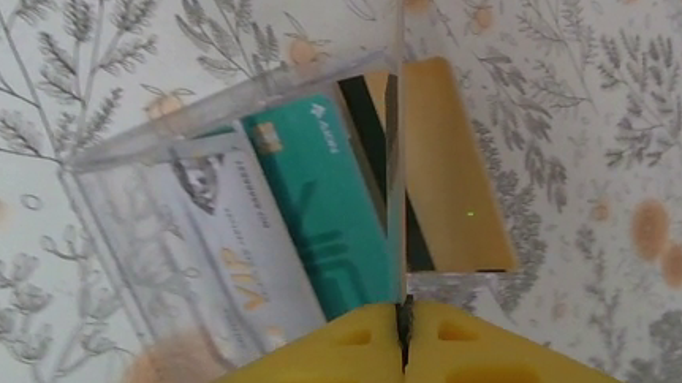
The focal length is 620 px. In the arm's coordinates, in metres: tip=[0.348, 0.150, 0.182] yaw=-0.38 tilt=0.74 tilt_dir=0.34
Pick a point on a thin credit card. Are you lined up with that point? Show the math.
Thin credit card: at (299, 136)
Going straight down, the gripper lands at: (143, 210)
Offset right in the picture ≈ 0.041 m
Offset up in the picture ≈ 0.027 m
Picture right, in the arm's axes = (cos(yaw), sin(yaw)) = (cos(-0.38), sin(-0.38)) = (0.929, -0.371)
Picture up, in the arm's axes = (-sin(yaw), cos(yaw)) = (0.371, 0.929)
Move = offset right × picture right + offset up × picture up = 0.041 × (0.929, -0.371) + 0.027 × (0.371, 0.929) = (0.048, 0.010) m
Goal = tip + move = (0.348, 0.150) + (0.048, 0.010) = (0.396, 0.160) m
Distance to move = √(0.048² + 0.010²) = 0.049 m
Lined up (within 0.02 m)? 0.049 ≥ 0.02, so no
